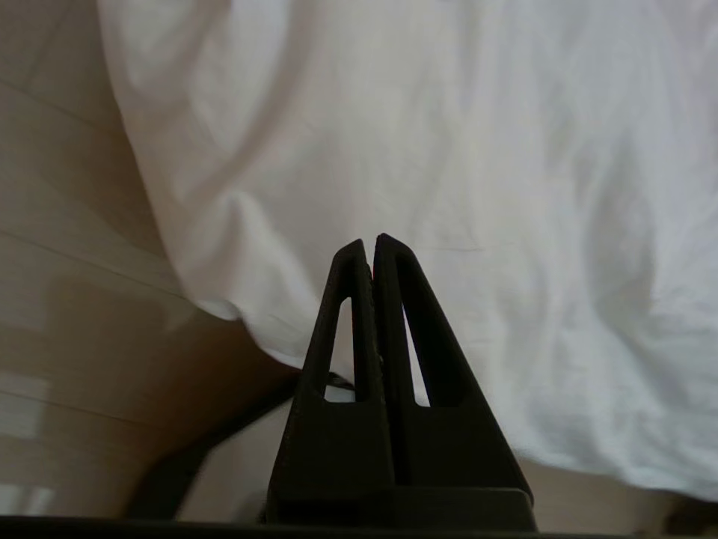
depth to the spot at pixel (295, 214) = 26.6 cm
depth to the spot at pixel (628, 67) = 35.5 cm
depth to the spot at pixel (218, 202) = 25.7 cm
depth to the spot at pixel (257, 229) = 26.5 cm
depth to the spot at pixel (411, 167) = 28.6 cm
depth to the spot at pixel (267, 321) = 28.6 cm
